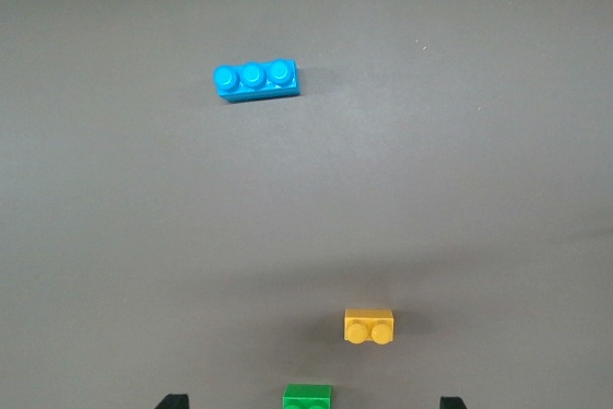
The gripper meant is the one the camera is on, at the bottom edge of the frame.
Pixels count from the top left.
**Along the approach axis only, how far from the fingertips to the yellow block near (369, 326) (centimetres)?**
37 cm

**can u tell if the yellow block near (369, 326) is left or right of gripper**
right

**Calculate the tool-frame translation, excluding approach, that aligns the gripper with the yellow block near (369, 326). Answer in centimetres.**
4 cm right; 7 cm down

